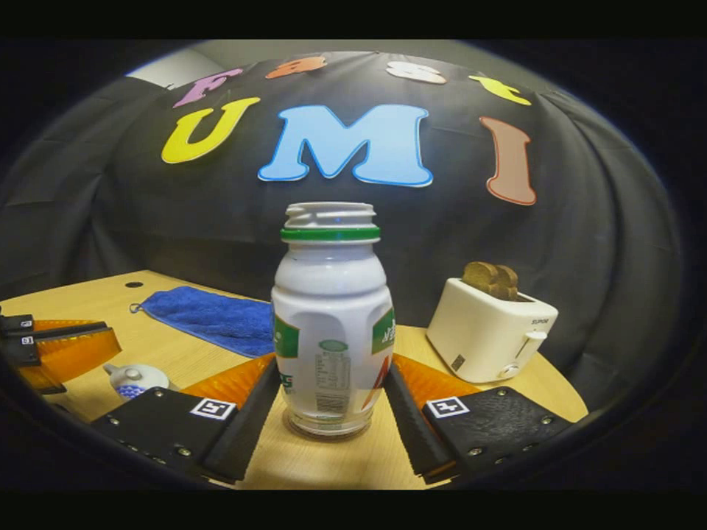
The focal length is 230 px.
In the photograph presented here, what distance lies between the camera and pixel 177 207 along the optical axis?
0.455m

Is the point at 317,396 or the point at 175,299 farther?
the point at 175,299

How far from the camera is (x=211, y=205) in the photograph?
45.2cm

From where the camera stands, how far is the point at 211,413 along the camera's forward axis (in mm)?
51

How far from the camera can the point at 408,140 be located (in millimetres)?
403

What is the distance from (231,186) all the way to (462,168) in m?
0.540

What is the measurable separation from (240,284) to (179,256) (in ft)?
0.773

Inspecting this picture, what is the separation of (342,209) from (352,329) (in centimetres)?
5.7

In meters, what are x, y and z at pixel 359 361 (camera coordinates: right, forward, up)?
(0.004, 0.094, -0.050)

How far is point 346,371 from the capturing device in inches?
3.67

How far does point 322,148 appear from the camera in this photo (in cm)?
41.7

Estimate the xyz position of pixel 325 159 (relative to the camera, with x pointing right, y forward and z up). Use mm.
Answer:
(-49, 425, 260)

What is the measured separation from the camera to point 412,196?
434 millimetres

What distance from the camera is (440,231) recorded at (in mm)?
446

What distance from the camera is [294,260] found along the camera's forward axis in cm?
9.4

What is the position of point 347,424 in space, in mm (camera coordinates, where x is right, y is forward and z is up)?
(3, 112, -121)

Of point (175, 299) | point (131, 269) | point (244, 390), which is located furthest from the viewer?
point (131, 269)

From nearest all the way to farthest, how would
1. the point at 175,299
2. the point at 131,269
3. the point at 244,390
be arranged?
the point at 244,390 → the point at 175,299 → the point at 131,269

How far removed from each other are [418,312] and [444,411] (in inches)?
17.60

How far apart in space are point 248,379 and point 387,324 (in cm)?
8.1

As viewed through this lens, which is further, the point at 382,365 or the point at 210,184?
the point at 210,184

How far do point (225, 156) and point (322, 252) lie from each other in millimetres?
541

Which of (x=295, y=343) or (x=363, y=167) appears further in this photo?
(x=363, y=167)
